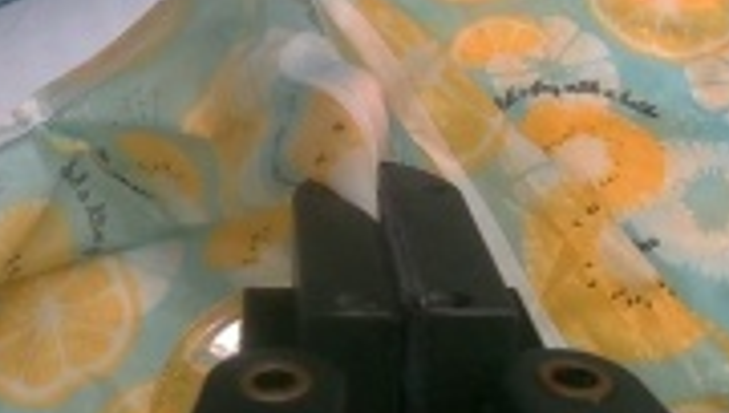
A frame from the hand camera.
From the look of it, pixel x=184, y=273 is 24.1 cm from the camera.
From the look of it, pixel x=70, y=370 is 22.2 cm from the camera.
From the look of it, pixel x=552, y=99 is 27.9 cm from the camera.
From the look of it, pixel x=42, y=208 is 22.3 cm from the camera.
From the look of it, pixel x=690, y=305 is 23.8 cm from the camera.
From the look of it, pixel x=682, y=10 is 29.9 cm from the camera.
